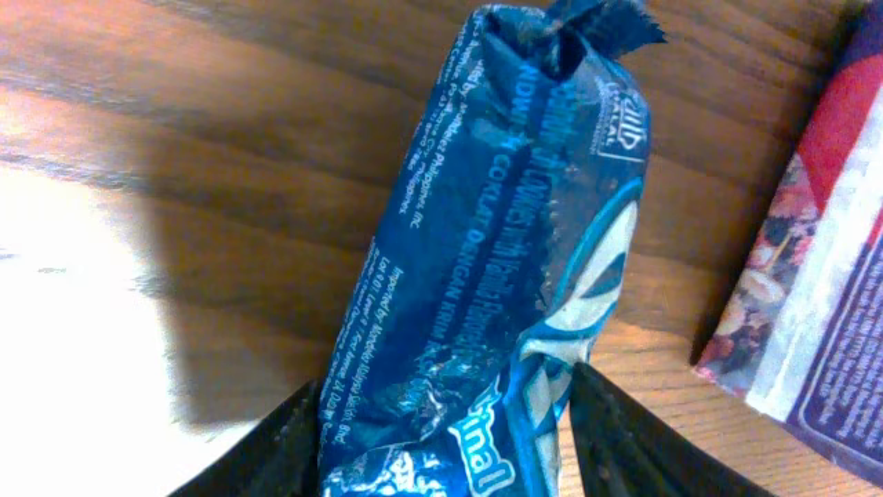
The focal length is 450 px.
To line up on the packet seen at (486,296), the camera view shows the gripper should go up.
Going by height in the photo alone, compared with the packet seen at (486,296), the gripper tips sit lower.
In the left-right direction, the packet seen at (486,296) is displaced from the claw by 8 millimetres right.
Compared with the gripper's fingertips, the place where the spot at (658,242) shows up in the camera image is higher.
